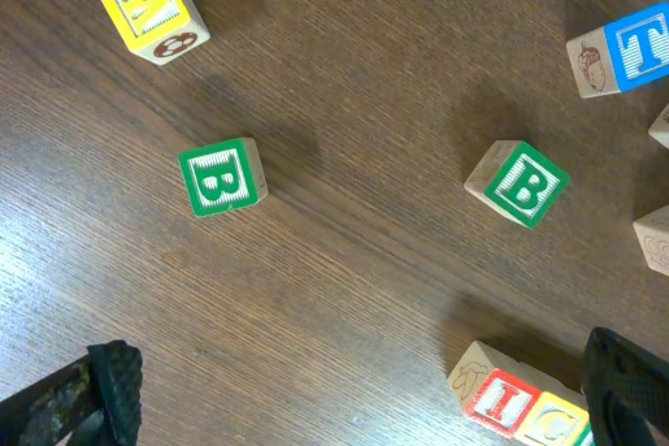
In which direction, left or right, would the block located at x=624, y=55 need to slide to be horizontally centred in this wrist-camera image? left
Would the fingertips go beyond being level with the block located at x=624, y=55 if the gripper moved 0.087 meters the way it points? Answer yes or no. no
